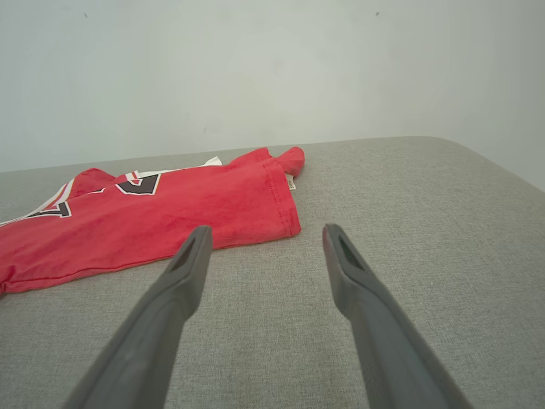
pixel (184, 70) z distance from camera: 62 cm.
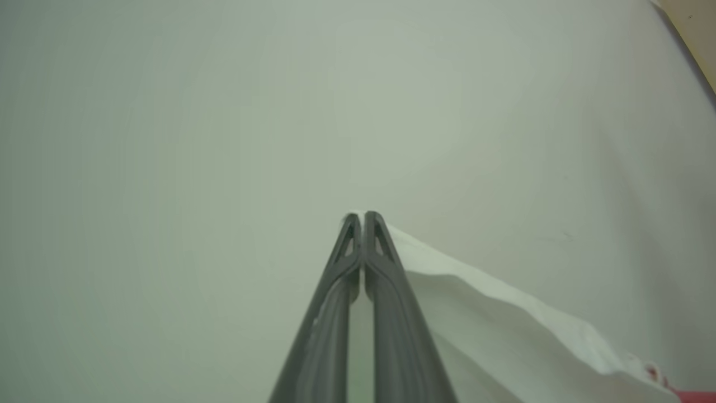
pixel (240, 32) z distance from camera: 43 cm.
